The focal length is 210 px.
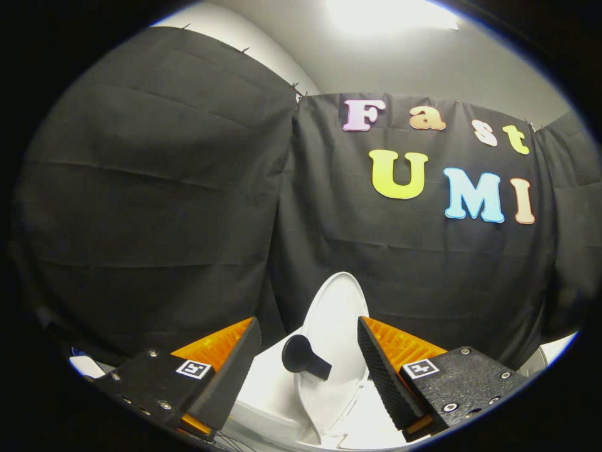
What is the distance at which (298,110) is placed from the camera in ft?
4.29

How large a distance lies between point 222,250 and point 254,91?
111.8 centimetres

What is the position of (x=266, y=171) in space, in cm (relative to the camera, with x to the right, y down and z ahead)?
(-19.4, -34.9, 110.9)

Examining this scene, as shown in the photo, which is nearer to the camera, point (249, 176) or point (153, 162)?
point (153, 162)

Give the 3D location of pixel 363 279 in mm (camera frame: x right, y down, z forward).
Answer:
(310, 304, 963)

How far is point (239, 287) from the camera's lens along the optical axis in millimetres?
914

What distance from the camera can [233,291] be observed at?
885 mm

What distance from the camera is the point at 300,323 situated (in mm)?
1033

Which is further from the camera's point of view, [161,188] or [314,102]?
[314,102]

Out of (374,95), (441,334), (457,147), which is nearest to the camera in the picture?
(441,334)

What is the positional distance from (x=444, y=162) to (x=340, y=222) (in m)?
0.74

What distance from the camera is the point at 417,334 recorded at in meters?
0.78

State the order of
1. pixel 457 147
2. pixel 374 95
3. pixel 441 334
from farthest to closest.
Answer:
pixel 374 95, pixel 457 147, pixel 441 334

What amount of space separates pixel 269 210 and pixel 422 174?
874 mm

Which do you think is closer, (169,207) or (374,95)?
(169,207)

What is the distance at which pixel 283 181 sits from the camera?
3.919ft

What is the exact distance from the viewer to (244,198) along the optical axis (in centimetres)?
98.7

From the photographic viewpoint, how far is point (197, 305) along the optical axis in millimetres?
730

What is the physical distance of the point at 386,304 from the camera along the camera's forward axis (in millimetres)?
889

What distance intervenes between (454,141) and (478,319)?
1193 millimetres

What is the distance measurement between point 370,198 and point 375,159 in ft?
0.91

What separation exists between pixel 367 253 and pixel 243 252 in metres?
0.61

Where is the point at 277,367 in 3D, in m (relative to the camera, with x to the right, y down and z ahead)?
(-0.052, 0.309, 0.304)
